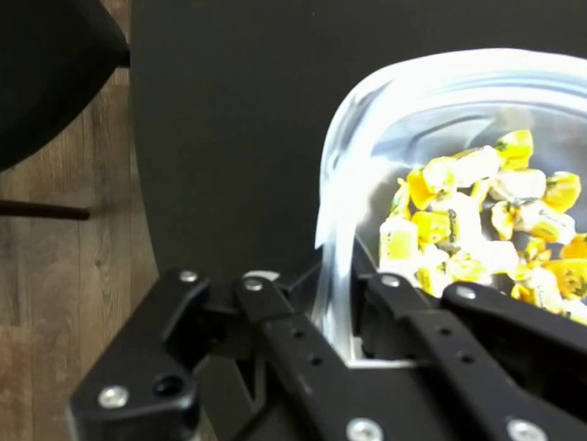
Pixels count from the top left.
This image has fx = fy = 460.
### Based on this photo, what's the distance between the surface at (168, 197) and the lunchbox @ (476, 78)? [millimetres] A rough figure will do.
195 millimetres

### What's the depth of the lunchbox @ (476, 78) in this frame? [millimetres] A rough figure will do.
189 millimetres

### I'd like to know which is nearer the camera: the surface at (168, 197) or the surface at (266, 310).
The surface at (266, 310)

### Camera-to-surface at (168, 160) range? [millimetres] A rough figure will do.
299 millimetres

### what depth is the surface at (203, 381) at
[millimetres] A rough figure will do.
96 millimetres

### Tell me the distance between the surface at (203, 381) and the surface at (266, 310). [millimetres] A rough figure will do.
25 millimetres

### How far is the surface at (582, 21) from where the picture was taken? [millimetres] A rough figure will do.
246 millimetres

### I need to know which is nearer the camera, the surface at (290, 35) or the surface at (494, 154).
The surface at (494, 154)

